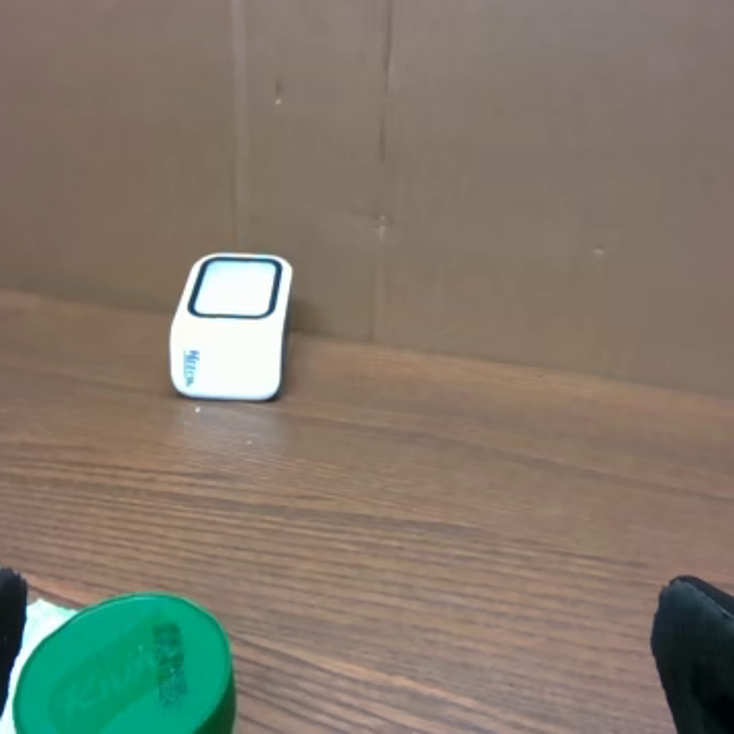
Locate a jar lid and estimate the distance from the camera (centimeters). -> (121, 667), 20.8 cm
